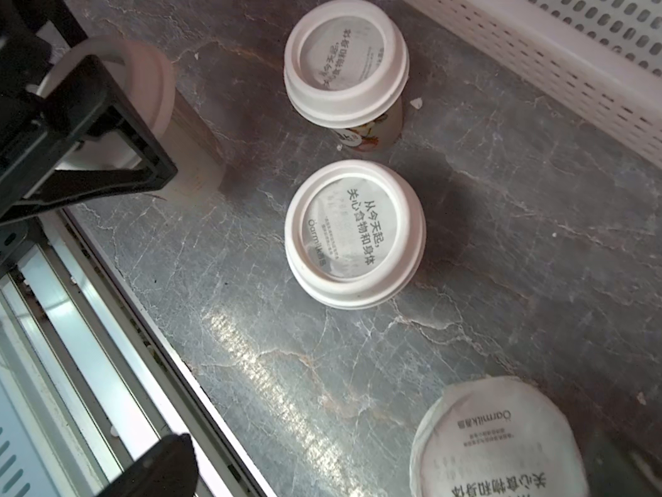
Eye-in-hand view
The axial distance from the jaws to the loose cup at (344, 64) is 19.5 cm.
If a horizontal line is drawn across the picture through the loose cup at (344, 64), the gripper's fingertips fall below it.
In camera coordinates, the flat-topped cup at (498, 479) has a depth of 18.0 cm.
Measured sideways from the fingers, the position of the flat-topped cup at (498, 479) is 4.7 cm to the right.
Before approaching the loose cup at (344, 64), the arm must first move 2.6 cm to the left and 5.2 cm up.
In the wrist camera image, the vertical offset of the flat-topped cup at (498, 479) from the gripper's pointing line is 8.5 cm down.
